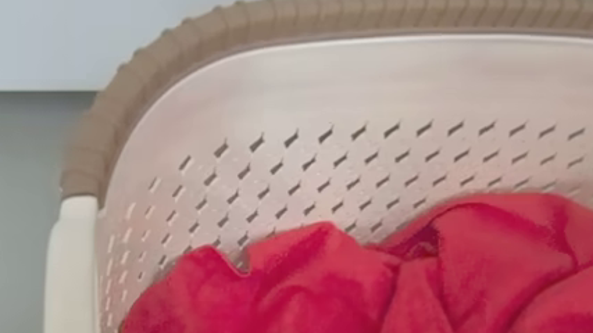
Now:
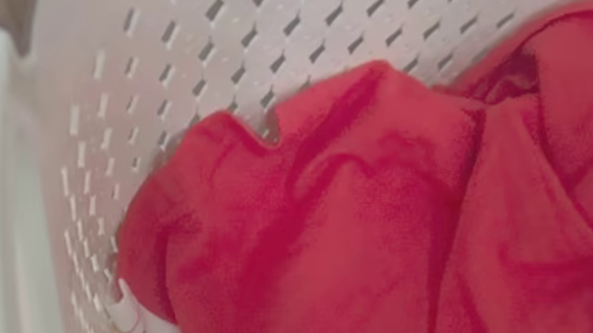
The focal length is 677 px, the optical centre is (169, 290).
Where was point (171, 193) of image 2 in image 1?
[164, 301]
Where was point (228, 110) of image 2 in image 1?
[213, 245]
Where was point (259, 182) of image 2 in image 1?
[231, 300]
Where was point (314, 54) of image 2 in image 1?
[279, 213]
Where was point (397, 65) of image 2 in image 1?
[340, 226]
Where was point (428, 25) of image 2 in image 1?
[362, 202]
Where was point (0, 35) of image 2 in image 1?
[90, 196]
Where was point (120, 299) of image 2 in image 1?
out of view
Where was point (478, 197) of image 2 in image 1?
[392, 327]
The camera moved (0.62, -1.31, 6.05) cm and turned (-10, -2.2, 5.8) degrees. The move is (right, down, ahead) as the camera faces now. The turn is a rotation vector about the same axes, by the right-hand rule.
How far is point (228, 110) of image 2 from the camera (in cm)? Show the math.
Match in image 1: (213, 245)
Lens distortion: small
With the camera's turn undone = (213, 245) rotated by (10, 2.2, -5.8) degrees = (230, 118)
Parallax in y = 118 - 110 = 8 px, too small to triangulate
Estimated depth ≈ 19.6 cm
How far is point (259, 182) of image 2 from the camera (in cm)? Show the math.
Match in image 1: (231, 300)
Lens distortion: small
With the camera's turn undone = (231, 300) rotated by (10, 2.2, -5.8) degrees = (253, 173)
Parallax in y = 173 - 182 = -9 px, too small to triangulate
Estimated depth ≈ 20.2 cm
